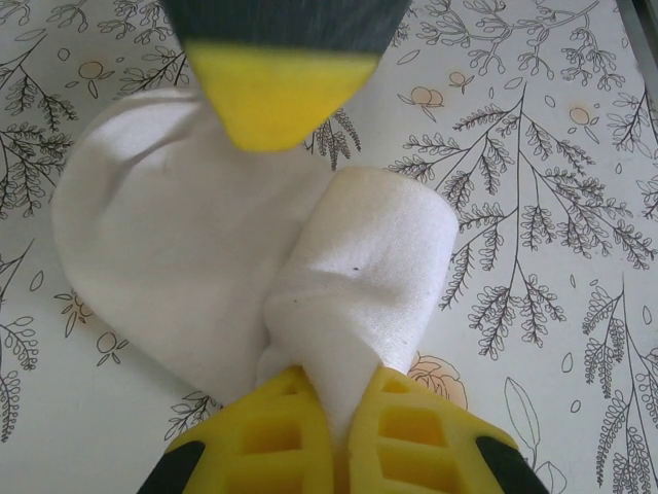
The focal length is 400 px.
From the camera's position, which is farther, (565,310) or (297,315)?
(565,310)

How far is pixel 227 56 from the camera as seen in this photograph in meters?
0.07

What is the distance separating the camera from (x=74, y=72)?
0.15 m

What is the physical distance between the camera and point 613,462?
0.390 ft

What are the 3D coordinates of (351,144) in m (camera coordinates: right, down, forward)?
(0.007, -0.039, 0.154)

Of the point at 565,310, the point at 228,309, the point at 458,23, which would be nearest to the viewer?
the point at 228,309

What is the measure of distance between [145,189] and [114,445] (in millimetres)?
75

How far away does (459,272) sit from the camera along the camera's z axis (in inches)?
5.42

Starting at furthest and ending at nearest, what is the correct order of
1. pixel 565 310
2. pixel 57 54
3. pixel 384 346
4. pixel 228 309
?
1. pixel 57 54
2. pixel 565 310
3. pixel 228 309
4. pixel 384 346

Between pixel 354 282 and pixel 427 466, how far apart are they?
0.146 feet

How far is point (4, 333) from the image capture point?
0.12 metres

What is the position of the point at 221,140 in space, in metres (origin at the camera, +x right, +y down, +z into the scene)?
(-0.037, -0.036, 0.133)

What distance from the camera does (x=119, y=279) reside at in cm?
11.9

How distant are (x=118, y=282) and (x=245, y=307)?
4.0 centimetres

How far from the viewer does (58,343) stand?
0.12 metres

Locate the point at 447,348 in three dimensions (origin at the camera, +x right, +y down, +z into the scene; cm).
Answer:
(3.7, 3.2, 12.7)

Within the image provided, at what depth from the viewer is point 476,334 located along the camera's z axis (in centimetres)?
13.0

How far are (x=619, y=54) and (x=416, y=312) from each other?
0.18 metres

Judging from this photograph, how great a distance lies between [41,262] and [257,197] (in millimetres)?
71

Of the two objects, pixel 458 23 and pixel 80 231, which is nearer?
pixel 80 231

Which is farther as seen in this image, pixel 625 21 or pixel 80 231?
pixel 625 21

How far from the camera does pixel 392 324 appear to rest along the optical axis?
0.09 metres

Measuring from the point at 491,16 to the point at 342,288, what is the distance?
170 mm
